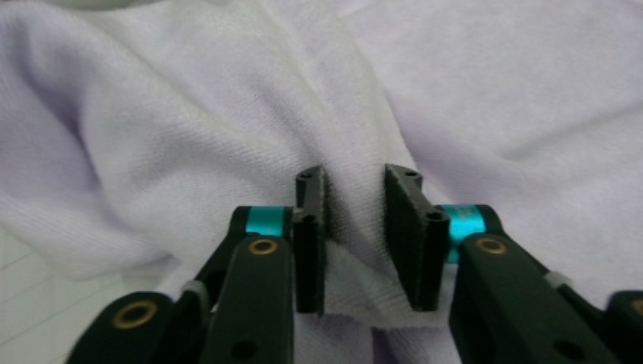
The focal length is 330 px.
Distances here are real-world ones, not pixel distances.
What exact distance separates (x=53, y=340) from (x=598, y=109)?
9.90 inches

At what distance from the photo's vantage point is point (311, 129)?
11.8 centimetres

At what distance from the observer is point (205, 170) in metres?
0.12

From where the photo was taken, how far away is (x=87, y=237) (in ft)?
0.40

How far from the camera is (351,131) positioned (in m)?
0.12

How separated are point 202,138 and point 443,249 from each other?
0.296 ft

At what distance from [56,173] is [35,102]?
0.106ft

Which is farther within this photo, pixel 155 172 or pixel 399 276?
pixel 155 172

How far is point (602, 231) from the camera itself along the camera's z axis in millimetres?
118

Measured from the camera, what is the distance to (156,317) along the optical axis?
5.3cm

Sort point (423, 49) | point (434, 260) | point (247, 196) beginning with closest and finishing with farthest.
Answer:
point (434, 260) → point (247, 196) → point (423, 49)

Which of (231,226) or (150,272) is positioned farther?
(150,272)

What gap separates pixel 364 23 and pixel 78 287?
20.5 centimetres

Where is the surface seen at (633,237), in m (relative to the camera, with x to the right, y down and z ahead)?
(0.110, 0.020, 0.116)

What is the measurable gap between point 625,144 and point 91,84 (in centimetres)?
22.9

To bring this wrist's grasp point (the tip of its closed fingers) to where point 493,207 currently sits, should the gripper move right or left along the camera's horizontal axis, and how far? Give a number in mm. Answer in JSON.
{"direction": "right", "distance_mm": 52}

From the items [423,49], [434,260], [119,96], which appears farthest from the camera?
[423,49]

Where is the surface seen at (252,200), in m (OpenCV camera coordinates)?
(-0.024, 0.007, 0.114)

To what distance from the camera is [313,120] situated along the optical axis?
0.12 m

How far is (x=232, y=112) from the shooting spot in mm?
137

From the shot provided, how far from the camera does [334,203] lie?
10.3cm

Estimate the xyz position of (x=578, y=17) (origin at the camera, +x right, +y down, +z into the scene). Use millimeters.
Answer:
(134, -85, 170)

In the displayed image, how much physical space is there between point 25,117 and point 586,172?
231 millimetres

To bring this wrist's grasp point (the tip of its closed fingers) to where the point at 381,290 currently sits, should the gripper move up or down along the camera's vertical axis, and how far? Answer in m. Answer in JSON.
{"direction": "down", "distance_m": 0.025}

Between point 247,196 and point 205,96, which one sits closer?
point 247,196

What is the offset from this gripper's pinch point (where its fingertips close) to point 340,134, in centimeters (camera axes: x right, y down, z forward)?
(-0.2, -2.4, 0.6)

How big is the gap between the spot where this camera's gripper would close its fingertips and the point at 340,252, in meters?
0.02
